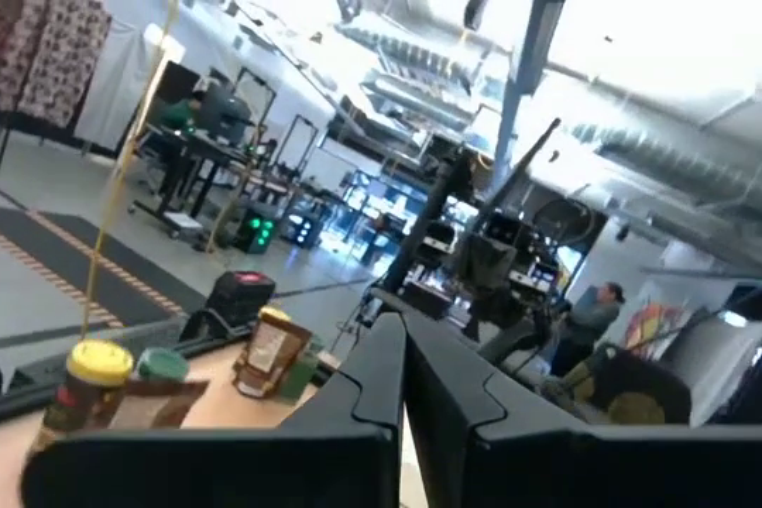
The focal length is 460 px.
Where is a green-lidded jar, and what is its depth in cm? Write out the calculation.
Location: (161, 366)
Edges: (137, 364), (188, 364)
Size in pixels = 188 - 137 = 51 px
True size ≈ 4.6 cm
Depth = focal length * true size / size in pixels = 460 * 4.6 / 51 = 41.5 cm
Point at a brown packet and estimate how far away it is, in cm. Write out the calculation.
Location: (268, 357)
Edges: (249, 396), (288, 320)
Size in pixels = sqrt((288 - 249)^2 + (396 - 320)^2) = 85 px
True size ≈ 12.1 cm
Depth = focal length * true size / size in pixels = 460 * 12.1 / 85 = 65.5 cm
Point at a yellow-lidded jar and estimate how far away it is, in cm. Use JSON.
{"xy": [99, 360], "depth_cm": 37.3}
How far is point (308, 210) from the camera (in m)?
4.869
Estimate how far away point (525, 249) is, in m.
0.601
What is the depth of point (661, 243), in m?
4.381
